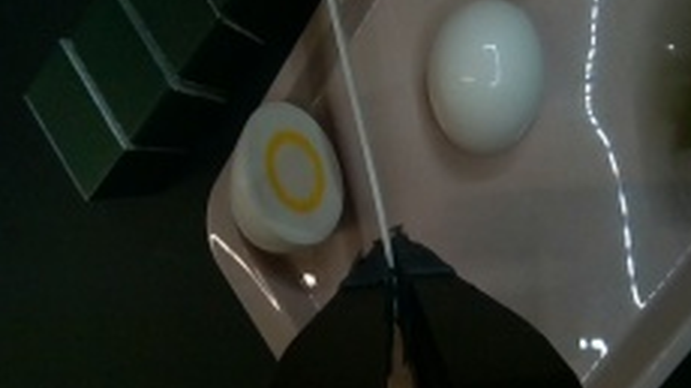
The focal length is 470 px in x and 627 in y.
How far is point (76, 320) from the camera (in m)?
0.213
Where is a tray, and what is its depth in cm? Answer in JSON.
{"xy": [605, 230], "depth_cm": 17.0}
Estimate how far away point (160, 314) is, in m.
0.205
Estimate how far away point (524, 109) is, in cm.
15.7
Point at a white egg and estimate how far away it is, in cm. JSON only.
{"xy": [485, 61], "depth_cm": 15.2}
